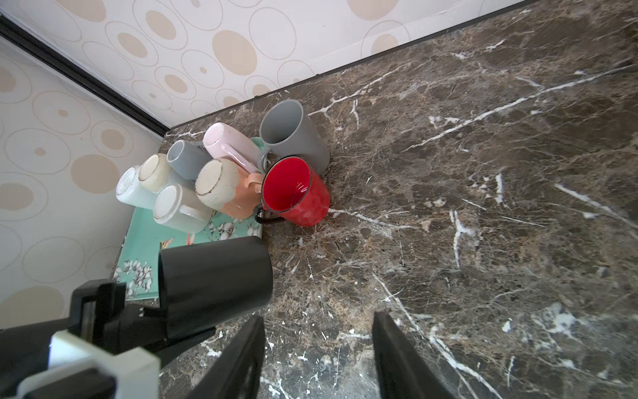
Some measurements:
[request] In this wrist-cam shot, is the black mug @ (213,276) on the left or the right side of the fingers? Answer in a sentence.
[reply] Relative to the gripper, the black mug @ (213,276) is on the left.
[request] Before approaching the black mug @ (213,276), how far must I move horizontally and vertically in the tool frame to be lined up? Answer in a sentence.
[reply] The sideways and vertical offset from the gripper's axis to the black mug @ (213,276) is 9.5 cm to the left and 6.7 cm down.
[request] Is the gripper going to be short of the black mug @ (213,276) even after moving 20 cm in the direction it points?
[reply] nope
